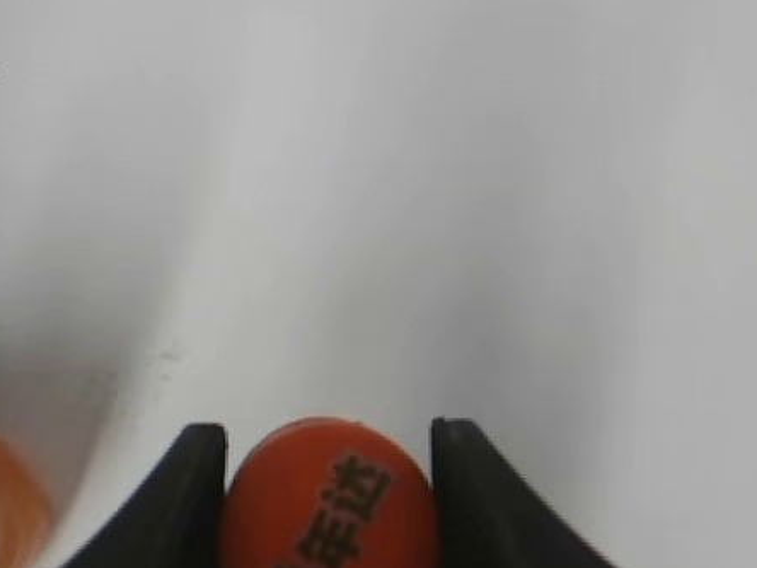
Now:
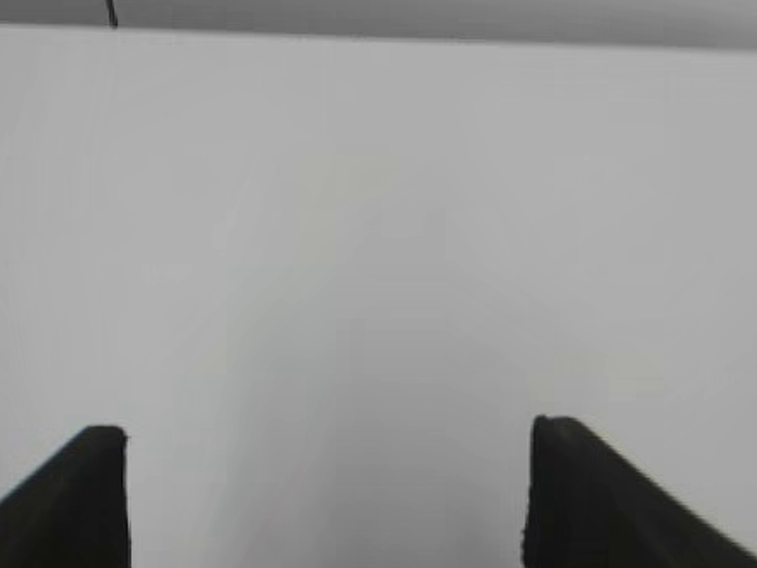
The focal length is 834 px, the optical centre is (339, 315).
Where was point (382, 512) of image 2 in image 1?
[476, 209]
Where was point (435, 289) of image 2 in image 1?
[563, 27]
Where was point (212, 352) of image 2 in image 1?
[359, 50]
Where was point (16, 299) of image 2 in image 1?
out of view
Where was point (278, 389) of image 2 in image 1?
[410, 93]
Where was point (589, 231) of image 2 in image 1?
out of view
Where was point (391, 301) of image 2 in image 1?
[521, 31]
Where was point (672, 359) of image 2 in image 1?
[754, 128]
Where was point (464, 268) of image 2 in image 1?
[593, 12]
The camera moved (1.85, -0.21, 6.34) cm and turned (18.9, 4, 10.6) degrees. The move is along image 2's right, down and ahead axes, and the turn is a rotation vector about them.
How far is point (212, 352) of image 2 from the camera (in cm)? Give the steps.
Same point in image 1: (359, 50)
Lens distortion: small
With the camera's turn undone = (359, 50) rotated by (-18.9, -4, -10.6) degrees = (279, 338)
Shift in x = 279 - 212 = 67 px
Pixels from centre = 279 - 339 = -60 px
Depth = (focal length * move right - pixels from centre * move ahead) / shift = (834 * 1.85 - (-60) * 6.34) / 67 = (1542.9 - (-380.4)) / 67 = 1923.3 / 67 = 28.7 cm
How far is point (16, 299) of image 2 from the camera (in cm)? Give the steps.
Same point in image 1: out of view, so can't triangulate
Depth ~ 29.7 cm
